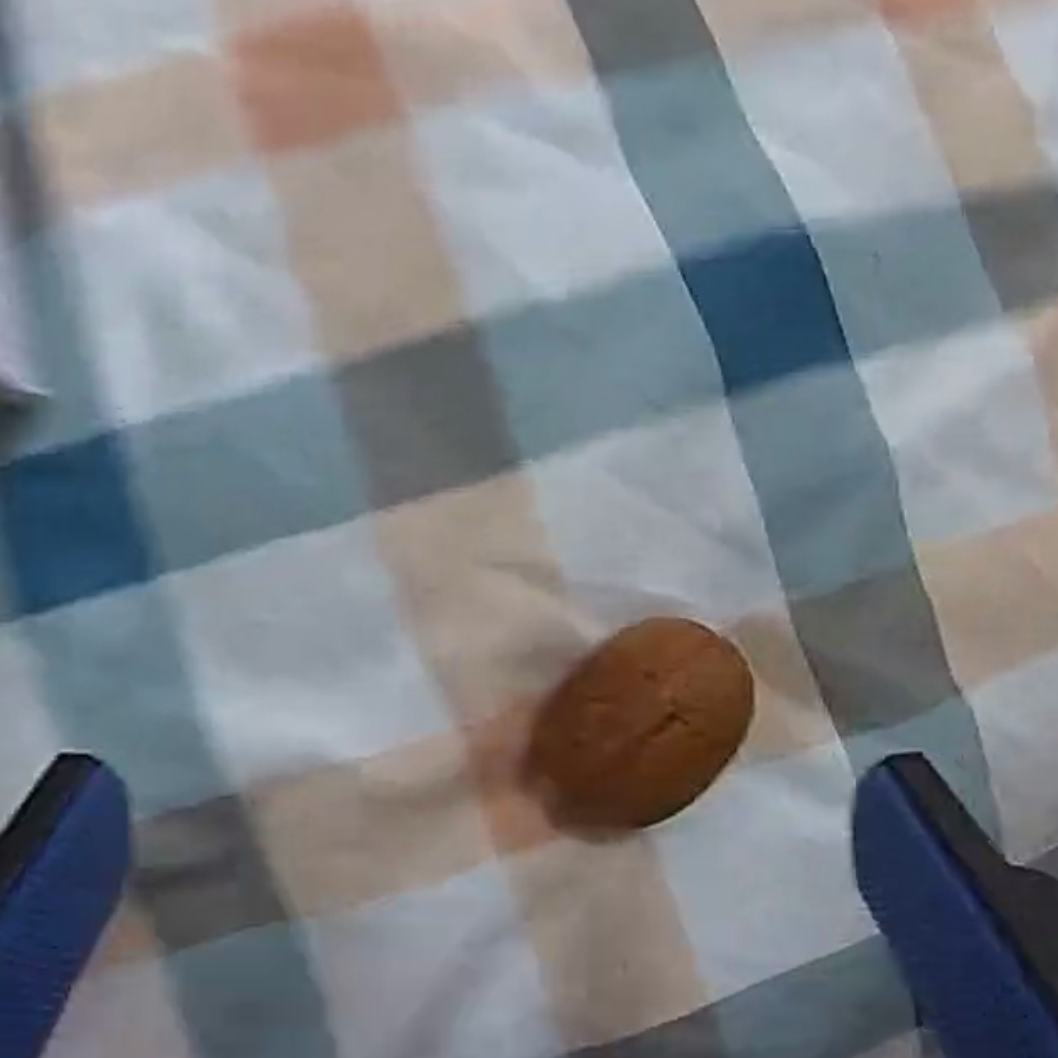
depth of the walnut: 176 mm
